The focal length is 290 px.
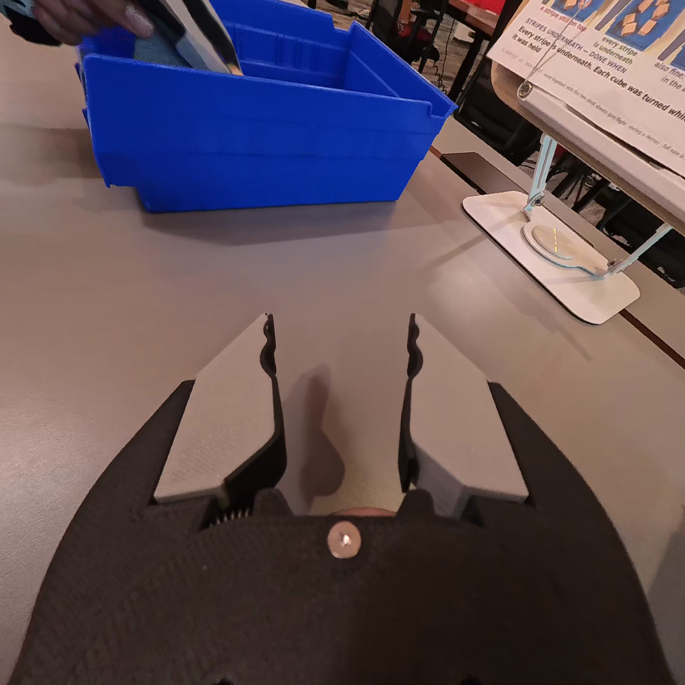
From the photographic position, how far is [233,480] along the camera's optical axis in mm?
63

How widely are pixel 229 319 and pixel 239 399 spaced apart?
135 mm

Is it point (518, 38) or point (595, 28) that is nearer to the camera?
point (595, 28)

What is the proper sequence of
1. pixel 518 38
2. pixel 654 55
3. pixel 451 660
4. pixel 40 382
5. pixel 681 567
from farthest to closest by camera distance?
pixel 518 38 → pixel 654 55 → pixel 681 567 → pixel 40 382 → pixel 451 660

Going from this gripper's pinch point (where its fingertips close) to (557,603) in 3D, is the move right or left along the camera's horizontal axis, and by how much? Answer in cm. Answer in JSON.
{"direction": "right", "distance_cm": 3.2}

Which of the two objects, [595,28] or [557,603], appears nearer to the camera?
[557,603]

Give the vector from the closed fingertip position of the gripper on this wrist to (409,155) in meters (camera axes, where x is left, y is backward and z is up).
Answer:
(-0.069, -0.142, 0.177)

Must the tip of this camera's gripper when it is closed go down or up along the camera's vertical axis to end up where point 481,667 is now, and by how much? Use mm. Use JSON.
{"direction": "down", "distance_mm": 57}

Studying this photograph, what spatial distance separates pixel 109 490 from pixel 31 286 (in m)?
0.200

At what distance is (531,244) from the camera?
364 mm

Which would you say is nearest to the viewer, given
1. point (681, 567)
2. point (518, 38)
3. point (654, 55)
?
point (681, 567)

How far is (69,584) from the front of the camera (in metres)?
0.047

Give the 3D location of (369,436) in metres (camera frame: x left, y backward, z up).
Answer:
(-0.017, -0.185, -0.060)

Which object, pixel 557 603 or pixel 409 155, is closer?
pixel 557 603

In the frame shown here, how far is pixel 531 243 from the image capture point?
14.33 inches

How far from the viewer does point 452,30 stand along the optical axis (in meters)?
3.761

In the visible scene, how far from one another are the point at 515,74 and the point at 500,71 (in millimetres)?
18

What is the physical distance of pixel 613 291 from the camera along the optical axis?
36.0cm

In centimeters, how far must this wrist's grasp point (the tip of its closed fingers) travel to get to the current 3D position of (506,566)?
12.1

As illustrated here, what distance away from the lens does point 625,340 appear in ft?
1.037

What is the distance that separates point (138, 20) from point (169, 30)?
20mm

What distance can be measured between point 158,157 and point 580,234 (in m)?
0.547

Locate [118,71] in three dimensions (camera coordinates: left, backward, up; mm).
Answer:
(121, -156, 147)

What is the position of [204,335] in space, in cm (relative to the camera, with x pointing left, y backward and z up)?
(9.2, -19.3, 0.5)

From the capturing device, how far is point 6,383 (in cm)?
15.0

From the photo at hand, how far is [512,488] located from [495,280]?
30.1 cm

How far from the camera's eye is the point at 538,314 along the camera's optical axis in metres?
0.302
